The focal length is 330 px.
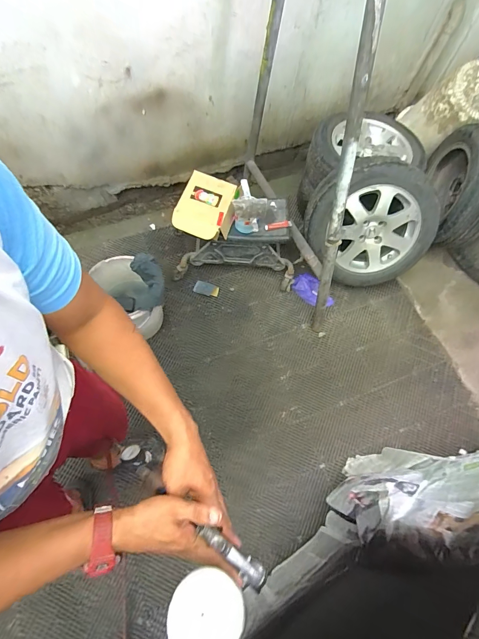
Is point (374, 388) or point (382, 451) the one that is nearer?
point (382, 451)

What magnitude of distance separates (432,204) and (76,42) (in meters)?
1.558

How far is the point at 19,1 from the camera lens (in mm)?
1132

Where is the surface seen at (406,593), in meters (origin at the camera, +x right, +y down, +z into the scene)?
(0.357, 0.585, 0.708)

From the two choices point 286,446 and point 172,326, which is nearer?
point 286,446

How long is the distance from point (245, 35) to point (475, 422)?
199.0 centimetres

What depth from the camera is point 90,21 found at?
1235 mm

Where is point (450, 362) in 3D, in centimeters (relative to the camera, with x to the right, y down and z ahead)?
(102.4, 20.7, 162.1)

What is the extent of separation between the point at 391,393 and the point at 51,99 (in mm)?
1902

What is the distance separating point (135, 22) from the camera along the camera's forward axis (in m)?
1.269

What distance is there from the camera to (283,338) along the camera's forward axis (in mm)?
1633

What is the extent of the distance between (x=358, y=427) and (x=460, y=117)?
5.197 feet

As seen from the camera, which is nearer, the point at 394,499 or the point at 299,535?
the point at 394,499

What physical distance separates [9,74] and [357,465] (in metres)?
2.018

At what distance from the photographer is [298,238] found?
5.036 feet

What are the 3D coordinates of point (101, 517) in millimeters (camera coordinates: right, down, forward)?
(-177, 254, 426)

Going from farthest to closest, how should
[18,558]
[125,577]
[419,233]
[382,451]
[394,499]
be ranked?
[419,233] > [382,451] > [125,577] > [394,499] > [18,558]

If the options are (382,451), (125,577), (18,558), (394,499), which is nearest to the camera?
(18,558)

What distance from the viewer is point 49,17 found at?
3.894 ft

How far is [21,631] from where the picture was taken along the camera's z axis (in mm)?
1107

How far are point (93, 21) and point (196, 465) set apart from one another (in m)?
1.582

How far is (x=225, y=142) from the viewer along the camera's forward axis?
185.4 cm

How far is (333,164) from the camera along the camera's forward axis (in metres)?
1.523
